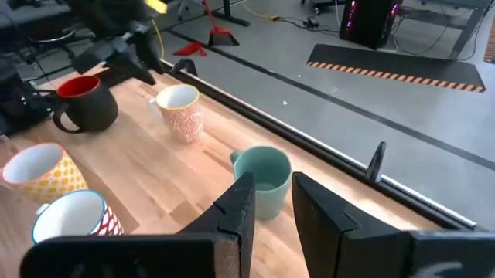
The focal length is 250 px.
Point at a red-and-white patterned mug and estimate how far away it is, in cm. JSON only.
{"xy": [78, 215], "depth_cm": 34.9}
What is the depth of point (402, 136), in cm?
170.6
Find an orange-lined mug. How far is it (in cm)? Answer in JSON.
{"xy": [52, 174], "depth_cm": 38.1}
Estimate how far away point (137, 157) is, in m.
0.532
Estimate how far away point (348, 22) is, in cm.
269.0
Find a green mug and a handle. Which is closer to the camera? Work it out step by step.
Green mug: pixel (264, 161), depth ≈ 42.4 cm
Handle: pixel (57, 115), depth ≈ 52.2 cm
Comparison: 42.4 < 52.2
Closer to the camera: green mug
